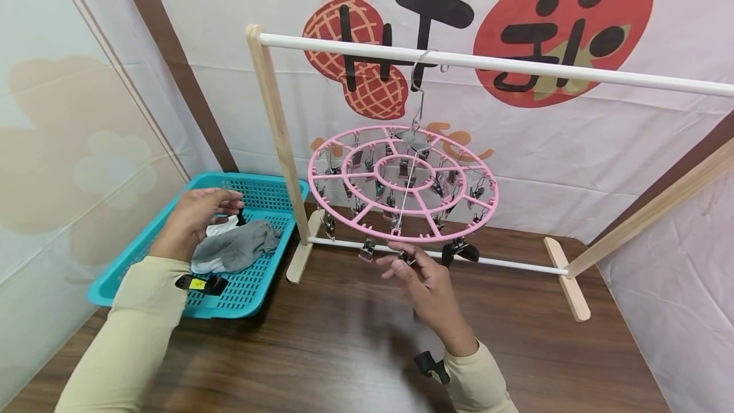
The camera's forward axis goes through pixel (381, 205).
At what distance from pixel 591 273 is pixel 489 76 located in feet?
1.770

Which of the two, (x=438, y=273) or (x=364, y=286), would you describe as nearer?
(x=438, y=273)

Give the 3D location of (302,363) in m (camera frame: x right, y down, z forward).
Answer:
(-0.130, 0.291, 0.456)

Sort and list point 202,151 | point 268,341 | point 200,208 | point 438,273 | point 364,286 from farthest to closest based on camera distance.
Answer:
point 202,151 → point 364,286 → point 268,341 → point 200,208 → point 438,273

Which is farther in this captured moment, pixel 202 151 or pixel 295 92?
pixel 202 151

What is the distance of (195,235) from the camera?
382mm

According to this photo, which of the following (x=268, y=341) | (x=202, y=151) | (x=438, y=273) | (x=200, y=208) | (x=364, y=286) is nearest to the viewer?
(x=438, y=273)

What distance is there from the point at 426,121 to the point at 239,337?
558mm

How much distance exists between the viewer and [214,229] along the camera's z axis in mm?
597

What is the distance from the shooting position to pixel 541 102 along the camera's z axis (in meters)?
0.483

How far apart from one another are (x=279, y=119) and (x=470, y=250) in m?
0.352

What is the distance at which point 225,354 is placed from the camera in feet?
1.510

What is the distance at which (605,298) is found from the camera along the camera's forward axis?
0.594m

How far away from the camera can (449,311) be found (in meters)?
0.328

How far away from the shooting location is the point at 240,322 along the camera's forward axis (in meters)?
0.506

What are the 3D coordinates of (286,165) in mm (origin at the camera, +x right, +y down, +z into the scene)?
(-150, -70, 438)

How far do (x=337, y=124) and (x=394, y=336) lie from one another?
1.512 feet

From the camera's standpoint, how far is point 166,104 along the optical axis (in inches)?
21.65

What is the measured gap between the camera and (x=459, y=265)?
0.658 metres

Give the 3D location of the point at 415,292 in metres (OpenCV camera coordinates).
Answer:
(0.042, 0.116, 0.331)

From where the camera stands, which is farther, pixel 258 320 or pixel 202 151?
pixel 202 151

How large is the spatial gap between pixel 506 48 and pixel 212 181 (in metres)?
0.665

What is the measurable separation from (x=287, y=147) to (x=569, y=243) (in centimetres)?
70.8
